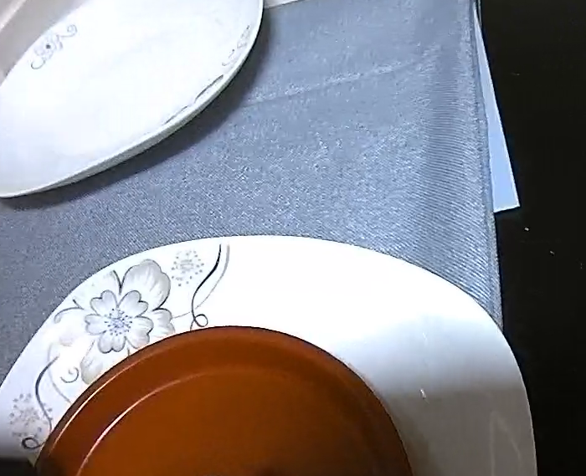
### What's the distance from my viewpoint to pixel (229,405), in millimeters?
Around 169 millimeters.

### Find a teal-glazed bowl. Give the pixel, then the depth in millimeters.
Teal-glazed bowl not found.

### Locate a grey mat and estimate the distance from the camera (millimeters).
(357,120), 283 millimeters

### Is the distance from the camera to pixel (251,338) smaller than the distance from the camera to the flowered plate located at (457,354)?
No.

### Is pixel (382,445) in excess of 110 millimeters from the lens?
Yes.

